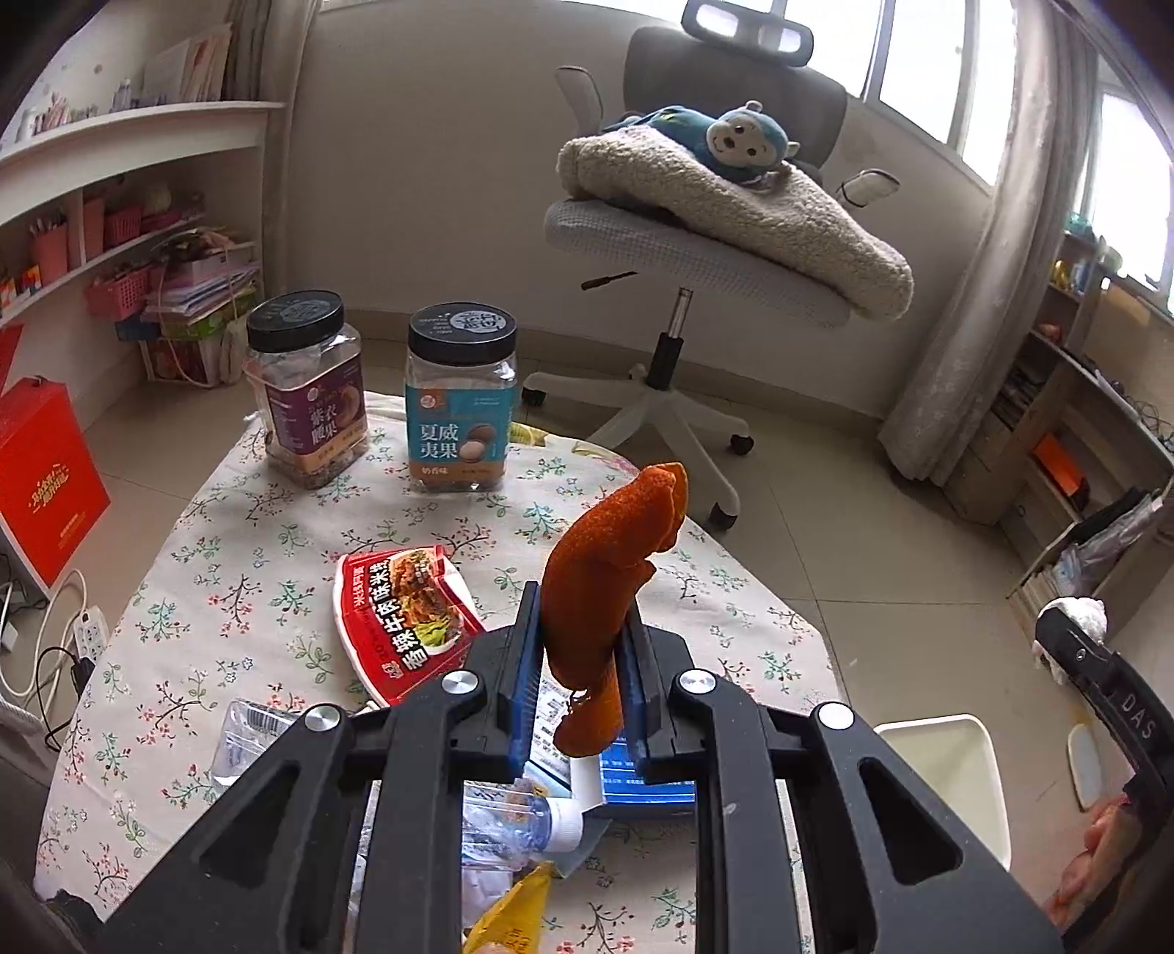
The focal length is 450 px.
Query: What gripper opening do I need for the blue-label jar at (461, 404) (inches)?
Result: 3.7 inches.
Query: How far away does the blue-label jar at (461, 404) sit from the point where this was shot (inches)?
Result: 14.1 inches.
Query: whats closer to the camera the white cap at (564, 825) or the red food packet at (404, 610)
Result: The white cap.
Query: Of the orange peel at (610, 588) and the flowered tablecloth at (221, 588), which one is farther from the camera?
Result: The flowered tablecloth.
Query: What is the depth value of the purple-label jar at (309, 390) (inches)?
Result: 12.8 inches.
